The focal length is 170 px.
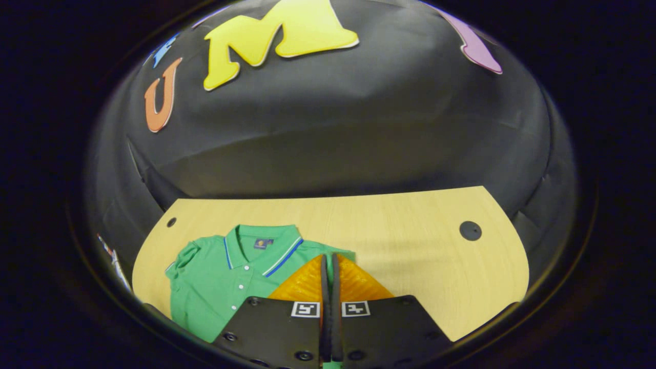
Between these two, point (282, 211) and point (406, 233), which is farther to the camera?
point (282, 211)

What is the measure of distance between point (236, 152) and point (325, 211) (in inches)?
10.21

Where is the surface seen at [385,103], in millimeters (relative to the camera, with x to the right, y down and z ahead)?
(100, -170, 241)

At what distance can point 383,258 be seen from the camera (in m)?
0.238

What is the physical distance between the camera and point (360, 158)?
32.8cm

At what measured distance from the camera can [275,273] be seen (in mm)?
231

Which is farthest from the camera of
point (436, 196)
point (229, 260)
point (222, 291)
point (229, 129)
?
point (436, 196)

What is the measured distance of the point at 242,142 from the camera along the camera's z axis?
1.038 ft

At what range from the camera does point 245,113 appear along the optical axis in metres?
0.273

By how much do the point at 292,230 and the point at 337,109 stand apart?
268mm

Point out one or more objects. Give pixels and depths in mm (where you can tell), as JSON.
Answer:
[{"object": "round black plug", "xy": [470, 230]}, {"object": "pale wood-grain bench", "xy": [410, 256], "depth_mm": 227}, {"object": "green short-sleeved polo shirt", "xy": [221, 277], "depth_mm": 218}]

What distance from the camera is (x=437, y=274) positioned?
0.597ft

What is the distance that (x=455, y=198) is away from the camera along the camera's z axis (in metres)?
0.311

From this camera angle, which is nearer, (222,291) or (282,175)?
(222,291)

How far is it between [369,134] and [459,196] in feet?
0.932

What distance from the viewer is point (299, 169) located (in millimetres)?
360

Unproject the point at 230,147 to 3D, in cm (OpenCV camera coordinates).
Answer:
(-23.1, -11.0, 32.6)

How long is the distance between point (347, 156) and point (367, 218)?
0.147 meters
